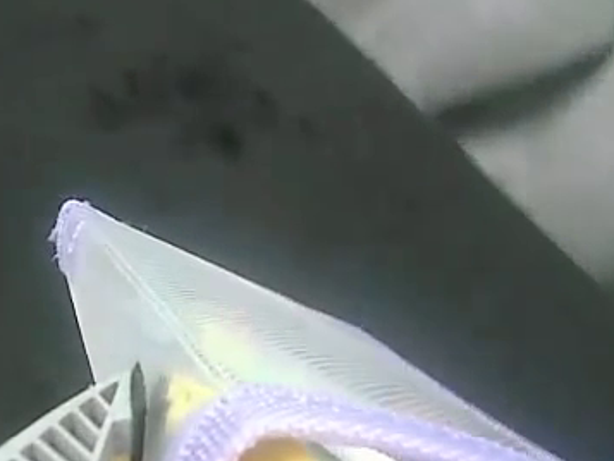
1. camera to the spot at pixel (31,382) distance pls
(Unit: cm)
It's 32.9 centimeters away.
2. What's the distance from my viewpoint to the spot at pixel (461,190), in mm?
Its depth is about 448 millimeters.
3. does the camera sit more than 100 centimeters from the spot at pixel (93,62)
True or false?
false
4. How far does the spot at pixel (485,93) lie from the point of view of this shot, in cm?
About 55.2 centimeters.
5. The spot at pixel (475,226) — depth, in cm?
Roughly 43.9 centimeters.
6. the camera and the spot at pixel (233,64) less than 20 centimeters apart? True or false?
false
